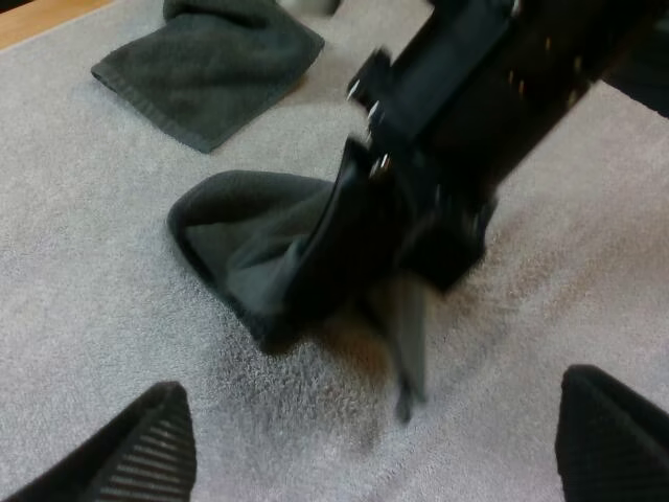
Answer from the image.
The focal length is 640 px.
The camera is separated from the point at <555, 358> by 17.4 inches.
From the lens, the point at <0, 180> is about 18.7 inches away.
The point at <325, 137> sits 21.0 inches from the camera.
From the lens, the point at <176, 359> is about 16.2 inches away.
In the real scene, the point at <264, 128> and the point at <77, 458> are separated by 18.9 inches, point to point.
The vector from the point at <0, 180> to the point at <176, 359> has a length of 7.9 inches.
